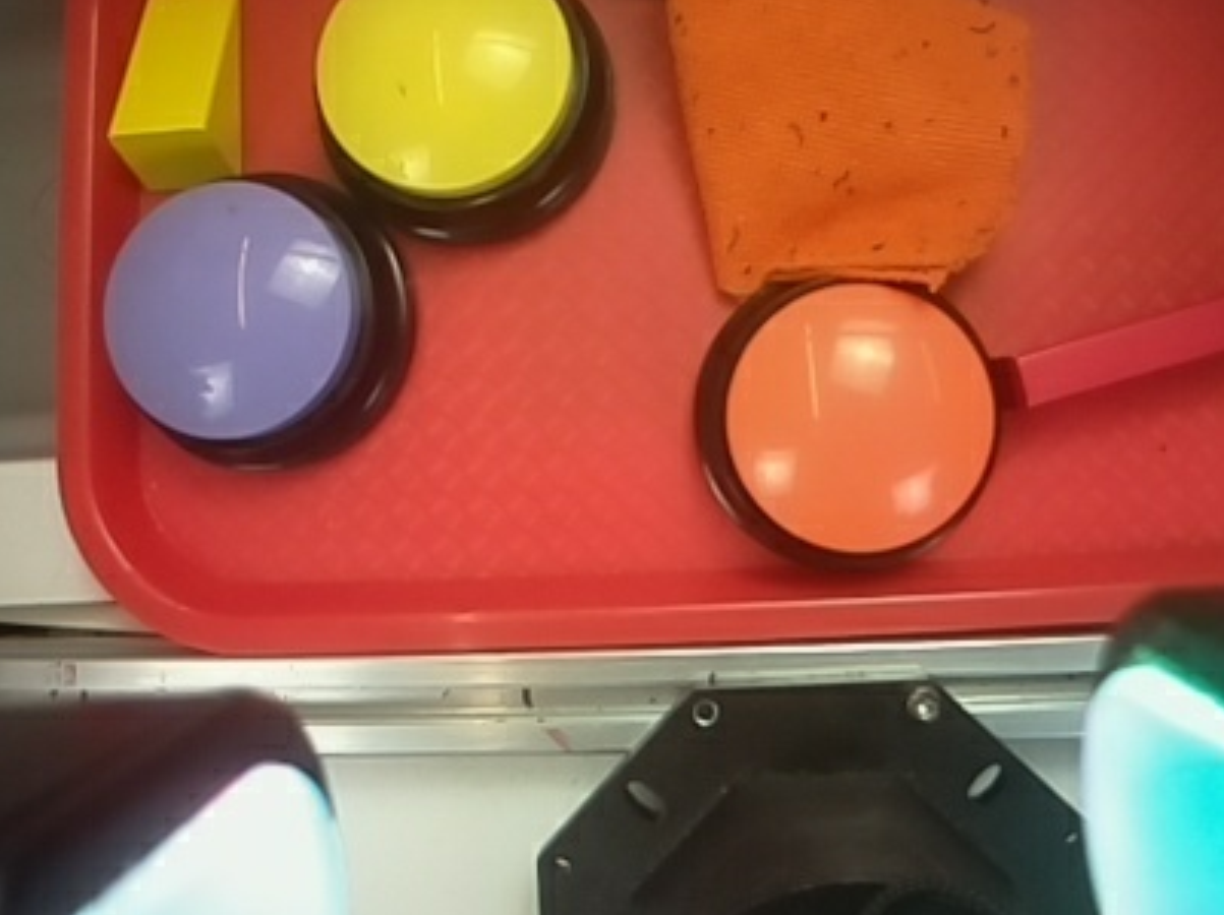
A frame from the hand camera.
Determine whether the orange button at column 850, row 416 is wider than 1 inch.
Yes

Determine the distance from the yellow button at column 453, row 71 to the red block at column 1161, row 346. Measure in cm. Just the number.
20.5

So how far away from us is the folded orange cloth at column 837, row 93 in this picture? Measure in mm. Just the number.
269

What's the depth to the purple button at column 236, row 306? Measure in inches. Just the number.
10.3

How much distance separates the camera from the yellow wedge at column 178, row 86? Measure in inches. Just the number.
11.1

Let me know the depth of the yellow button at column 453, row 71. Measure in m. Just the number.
0.265

